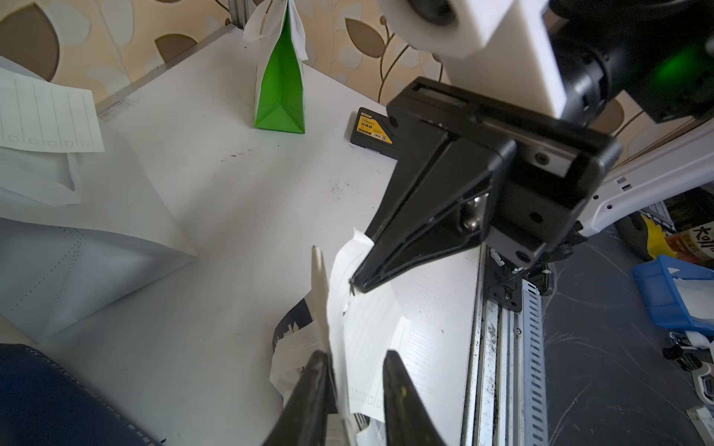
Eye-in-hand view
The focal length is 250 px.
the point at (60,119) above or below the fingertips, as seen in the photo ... above
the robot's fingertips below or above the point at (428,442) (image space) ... above
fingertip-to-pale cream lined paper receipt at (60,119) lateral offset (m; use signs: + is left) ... +0.271
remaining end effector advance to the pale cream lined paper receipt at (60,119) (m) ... 0.182
